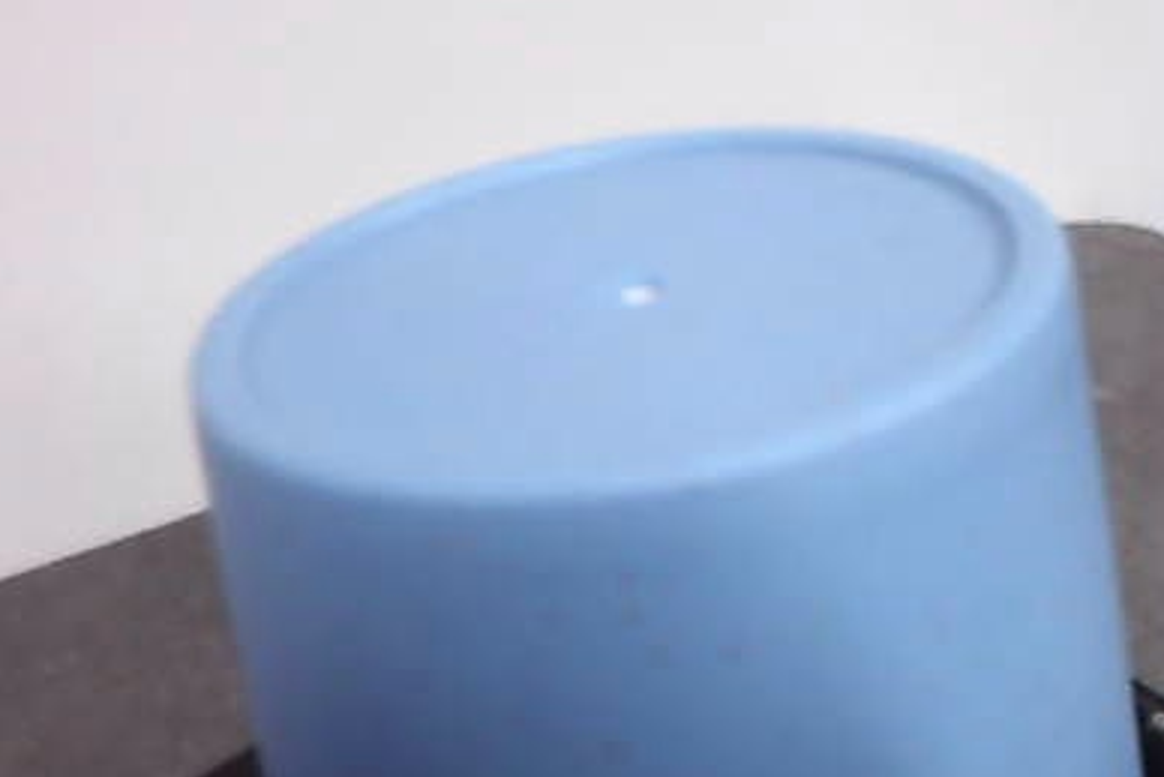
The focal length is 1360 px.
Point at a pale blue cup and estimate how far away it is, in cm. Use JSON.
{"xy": [661, 490], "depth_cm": 7.1}
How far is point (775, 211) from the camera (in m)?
0.09
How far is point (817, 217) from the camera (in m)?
0.09
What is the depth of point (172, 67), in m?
0.54
